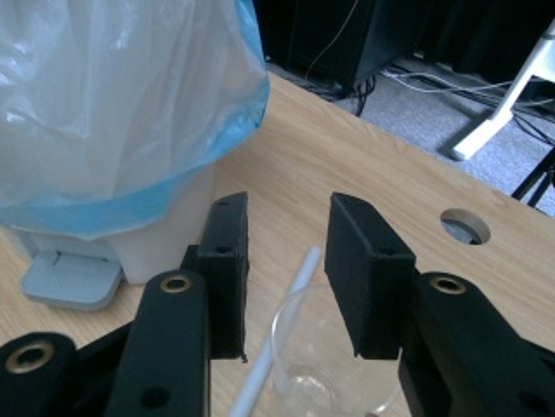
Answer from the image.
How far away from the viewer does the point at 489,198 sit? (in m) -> 0.44 meters.
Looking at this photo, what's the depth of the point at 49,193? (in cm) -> 21 centimeters.
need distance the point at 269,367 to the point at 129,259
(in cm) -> 13 centimeters.
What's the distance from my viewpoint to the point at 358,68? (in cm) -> 164 centimeters.
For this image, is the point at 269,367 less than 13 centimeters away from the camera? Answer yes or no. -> No.
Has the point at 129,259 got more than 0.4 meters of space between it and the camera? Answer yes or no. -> No.
